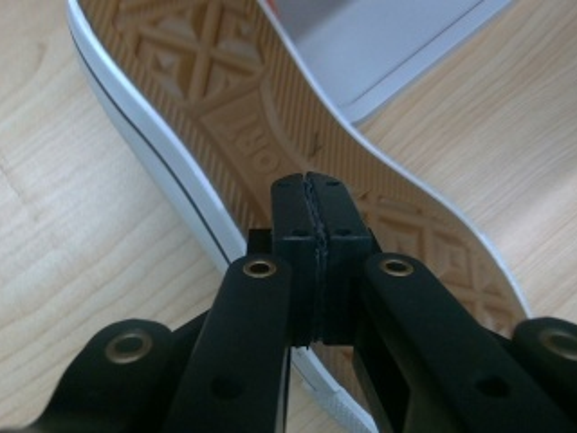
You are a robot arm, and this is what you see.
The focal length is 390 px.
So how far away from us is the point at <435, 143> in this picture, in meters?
0.204 m
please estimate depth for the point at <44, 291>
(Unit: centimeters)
18.7 cm
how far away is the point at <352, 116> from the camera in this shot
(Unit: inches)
7.6 in
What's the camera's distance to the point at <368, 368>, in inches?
3.1 in
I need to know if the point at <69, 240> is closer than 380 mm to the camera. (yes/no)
yes
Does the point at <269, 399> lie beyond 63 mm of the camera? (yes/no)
no
